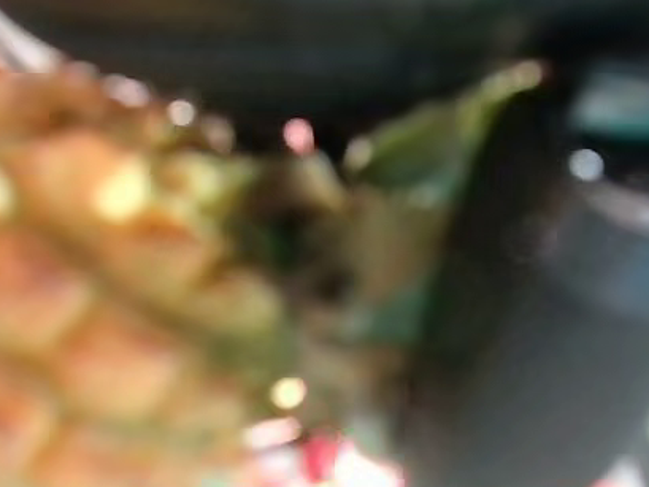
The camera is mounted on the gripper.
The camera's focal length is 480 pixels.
How far from the camera would you say the surface at <389, 359> is?
a: 11.1cm b: 18.3cm c: 30.1cm d: 6.7cm
Answer:
d
Depth to the surface at <49, 124>, please.
a: 3.6cm b: 7.1cm c: 1.8cm
Answer:
b
So which is further, the surface at <57, 84> or the surface at <616, 137>?
a: the surface at <616, 137> b: the surface at <57, 84>
Answer:
b
Distance between the surface at <616, 137> and the surface at <389, 359> please
a: 7.1cm b: 4.0cm
Answer:
b
how far away is the surface at <49, 124> from the surface at <300, 260>
a: 3.8cm b: 1.4cm c: 2.4cm d: 0.9cm
Answer:
a
